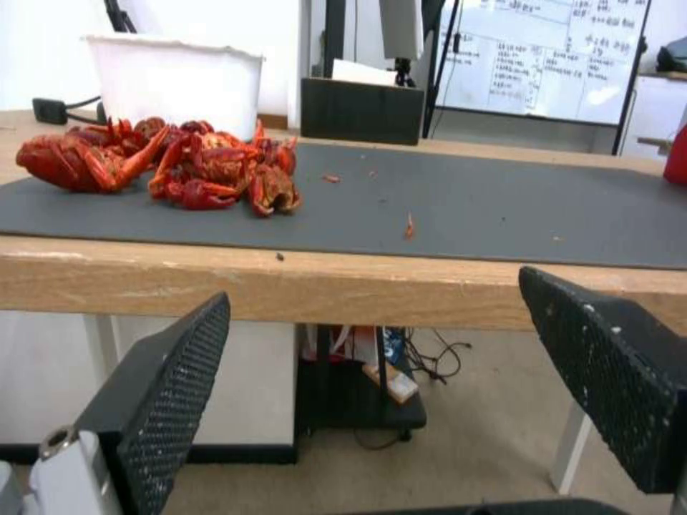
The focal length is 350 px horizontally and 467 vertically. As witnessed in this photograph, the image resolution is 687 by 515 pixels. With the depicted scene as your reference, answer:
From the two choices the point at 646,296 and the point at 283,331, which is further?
the point at 283,331

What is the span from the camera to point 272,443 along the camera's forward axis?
1.076m

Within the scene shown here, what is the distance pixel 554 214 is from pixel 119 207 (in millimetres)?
343

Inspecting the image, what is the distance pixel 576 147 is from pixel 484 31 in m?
1.100

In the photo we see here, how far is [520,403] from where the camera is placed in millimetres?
1383

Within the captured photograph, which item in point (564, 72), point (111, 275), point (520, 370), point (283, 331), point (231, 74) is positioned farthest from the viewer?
point (564, 72)

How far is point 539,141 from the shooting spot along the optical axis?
9.213 feet

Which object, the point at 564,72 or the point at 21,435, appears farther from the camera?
the point at 564,72

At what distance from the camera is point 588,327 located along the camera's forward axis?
84 mm

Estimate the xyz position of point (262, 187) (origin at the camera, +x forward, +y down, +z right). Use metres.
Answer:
(0.235, -0.036, -0.054)

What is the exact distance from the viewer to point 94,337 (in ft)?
2.735

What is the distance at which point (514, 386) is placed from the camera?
1.468 metres

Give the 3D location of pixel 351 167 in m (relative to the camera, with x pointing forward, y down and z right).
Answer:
(0.412, -0.082, 0.011)

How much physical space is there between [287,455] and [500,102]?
241.9cm

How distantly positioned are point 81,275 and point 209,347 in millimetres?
116

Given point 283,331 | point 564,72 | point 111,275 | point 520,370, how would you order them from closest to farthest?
1. point 111,275
2. point 283,331
3. point 520,370
4. point 564,72

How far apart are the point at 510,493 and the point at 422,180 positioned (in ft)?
3.294

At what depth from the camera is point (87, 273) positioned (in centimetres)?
16.9

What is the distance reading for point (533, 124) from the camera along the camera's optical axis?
9.126ft

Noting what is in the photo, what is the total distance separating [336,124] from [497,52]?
2.345 meters

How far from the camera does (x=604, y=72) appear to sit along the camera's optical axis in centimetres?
250.4

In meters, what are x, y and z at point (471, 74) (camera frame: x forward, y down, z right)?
(2.528, -1.017, 0.938)

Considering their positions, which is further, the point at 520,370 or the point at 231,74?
the point at 520,370
